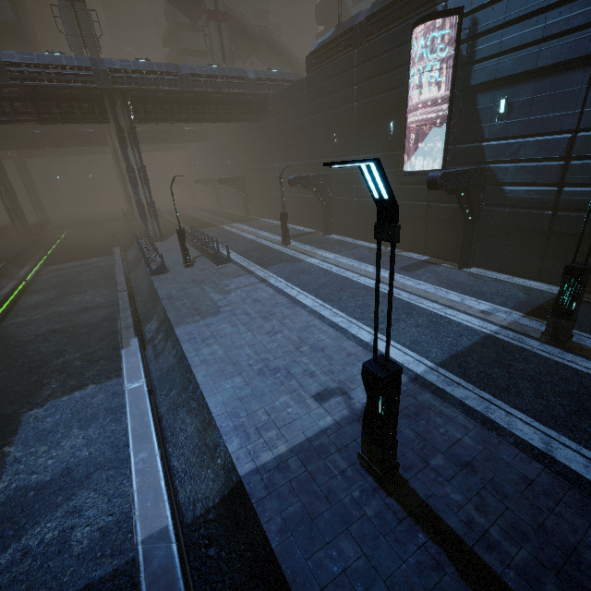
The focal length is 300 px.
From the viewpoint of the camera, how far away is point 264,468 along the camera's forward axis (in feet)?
20.0

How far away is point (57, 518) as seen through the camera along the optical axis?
657 centimetres

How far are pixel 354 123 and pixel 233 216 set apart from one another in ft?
77.3

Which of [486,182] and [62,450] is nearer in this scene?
[62,450]

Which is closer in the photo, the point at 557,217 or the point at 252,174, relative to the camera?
the point at 557,217

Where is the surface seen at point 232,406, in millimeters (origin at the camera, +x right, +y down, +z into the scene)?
(-1661, 2923, 7762)

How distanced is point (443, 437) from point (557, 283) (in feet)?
35.9

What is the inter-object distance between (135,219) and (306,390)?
45.2m

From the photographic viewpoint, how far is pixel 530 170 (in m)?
12.4

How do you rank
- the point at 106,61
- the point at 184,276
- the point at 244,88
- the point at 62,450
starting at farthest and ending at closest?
1. the point at 244,88
2. the point at 106,61
3. the point at 184,276
4. the point at 62,450

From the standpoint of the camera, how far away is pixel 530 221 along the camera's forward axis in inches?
506

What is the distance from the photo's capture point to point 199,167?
5544 cm

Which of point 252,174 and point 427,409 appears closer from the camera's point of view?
point 427,409

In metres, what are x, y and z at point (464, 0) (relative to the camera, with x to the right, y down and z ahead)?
(7.32, -12.74, 12.76)

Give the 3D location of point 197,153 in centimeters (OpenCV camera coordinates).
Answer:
(-1791, -2581, 5381)

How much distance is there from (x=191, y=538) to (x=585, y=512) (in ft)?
23.3

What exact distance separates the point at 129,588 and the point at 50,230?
174 ft

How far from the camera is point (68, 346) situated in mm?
13500

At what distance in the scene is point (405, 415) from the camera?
23.2ft

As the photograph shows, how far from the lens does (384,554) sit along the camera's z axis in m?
4.61

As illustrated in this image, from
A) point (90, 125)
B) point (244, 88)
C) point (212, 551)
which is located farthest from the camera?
point (90, 125)

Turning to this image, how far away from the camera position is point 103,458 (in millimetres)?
7898

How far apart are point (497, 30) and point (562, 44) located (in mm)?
2875
